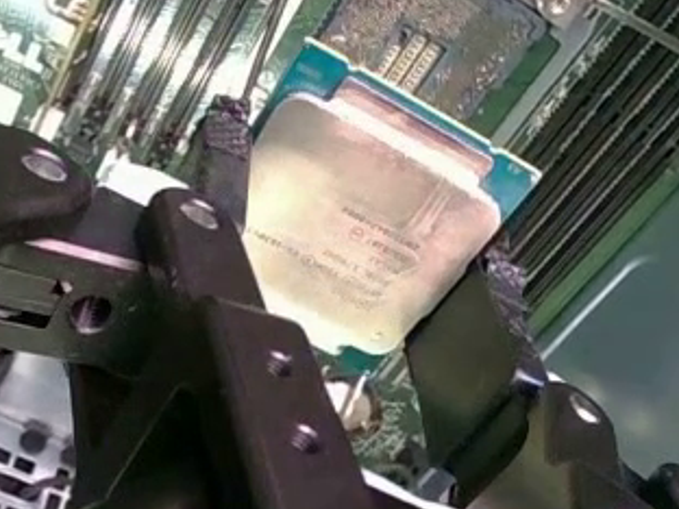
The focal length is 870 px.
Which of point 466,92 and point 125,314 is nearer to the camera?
point 125,314

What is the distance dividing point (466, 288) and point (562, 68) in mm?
112

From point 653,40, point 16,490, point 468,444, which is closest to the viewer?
point 468,444

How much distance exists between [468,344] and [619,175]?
132 millimetres

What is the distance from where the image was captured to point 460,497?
12.6 centimetres

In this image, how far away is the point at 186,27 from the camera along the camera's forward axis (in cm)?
23.0

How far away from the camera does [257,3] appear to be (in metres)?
0.228

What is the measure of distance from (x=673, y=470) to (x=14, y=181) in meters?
0.092

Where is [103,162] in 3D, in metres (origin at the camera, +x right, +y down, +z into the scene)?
(-0.067, -0.026, 0.241)

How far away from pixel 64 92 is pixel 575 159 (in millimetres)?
145

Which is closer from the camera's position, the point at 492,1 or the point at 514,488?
the point at 514,488

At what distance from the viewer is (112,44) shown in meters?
0.231

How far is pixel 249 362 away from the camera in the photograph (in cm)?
8.3

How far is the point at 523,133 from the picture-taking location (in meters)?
0.251

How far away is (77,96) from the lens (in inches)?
9.26

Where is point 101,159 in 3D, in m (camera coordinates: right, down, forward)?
(-0.068, -0.027, 0.242)

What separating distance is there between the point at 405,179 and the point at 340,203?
1.1 cm

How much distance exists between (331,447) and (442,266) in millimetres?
75

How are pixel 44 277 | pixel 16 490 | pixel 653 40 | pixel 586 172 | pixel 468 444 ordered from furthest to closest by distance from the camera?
pixel 16 490, pixel 586 172, pixel 653 40, pixel 468 444, pixel 44 277

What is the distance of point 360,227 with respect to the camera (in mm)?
145

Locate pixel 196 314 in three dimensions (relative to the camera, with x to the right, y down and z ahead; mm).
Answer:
(-15, 6, 90)

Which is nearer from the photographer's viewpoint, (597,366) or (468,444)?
(468,444)

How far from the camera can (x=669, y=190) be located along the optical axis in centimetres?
26.3
